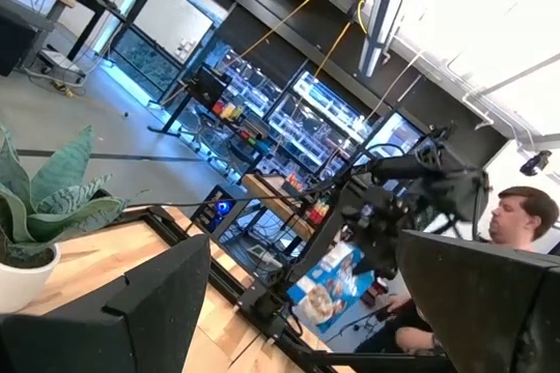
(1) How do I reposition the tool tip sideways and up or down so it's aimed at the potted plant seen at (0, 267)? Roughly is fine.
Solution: Left by 317 millimetres, then down by 155 millimetres.
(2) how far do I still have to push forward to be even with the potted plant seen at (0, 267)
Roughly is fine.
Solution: Roughly 224 millimetres.
